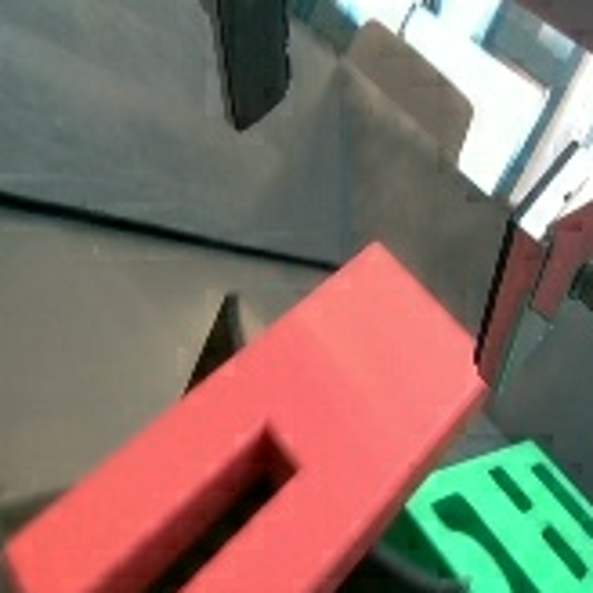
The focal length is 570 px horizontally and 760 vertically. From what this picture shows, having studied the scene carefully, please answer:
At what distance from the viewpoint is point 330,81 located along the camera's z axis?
678 mm

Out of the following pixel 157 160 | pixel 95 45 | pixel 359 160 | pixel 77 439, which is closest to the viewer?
pixel 77 439

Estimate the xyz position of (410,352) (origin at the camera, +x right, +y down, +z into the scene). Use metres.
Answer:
(0.041, 0.015, 0.199)

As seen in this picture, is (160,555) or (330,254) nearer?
(160,555)

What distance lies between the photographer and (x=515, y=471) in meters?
0.35

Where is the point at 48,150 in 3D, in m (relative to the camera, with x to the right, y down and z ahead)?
(-0.150, -0.067, 0.357)

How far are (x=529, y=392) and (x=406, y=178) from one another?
227mm

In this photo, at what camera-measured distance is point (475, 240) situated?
604mm

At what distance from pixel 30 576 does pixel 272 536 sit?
0.210 feet

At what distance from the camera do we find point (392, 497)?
0.17m

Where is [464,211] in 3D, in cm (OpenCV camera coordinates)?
(18.6, -7.0, 61.3)

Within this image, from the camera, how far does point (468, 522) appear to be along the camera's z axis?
0.923 feet

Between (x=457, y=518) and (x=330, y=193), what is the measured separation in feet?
1.32

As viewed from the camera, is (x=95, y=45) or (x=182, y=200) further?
(x=182, y=200)

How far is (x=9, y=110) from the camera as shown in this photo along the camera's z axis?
1.115 feet

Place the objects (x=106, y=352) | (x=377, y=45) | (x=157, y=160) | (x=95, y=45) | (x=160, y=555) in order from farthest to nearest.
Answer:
(x=377, y=45)
(x=157, y=160)
(x=95, y=45)
(x=106, y=352)
(x=160, y=555)

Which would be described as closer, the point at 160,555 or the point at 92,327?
the point at 160,555

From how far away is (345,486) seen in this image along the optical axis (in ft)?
0.56

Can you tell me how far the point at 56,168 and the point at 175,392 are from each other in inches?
5.48

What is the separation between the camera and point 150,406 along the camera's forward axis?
0.28 m

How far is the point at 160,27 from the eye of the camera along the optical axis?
456 mm

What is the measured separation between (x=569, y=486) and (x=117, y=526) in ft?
1.15

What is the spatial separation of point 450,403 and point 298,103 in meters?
0.46
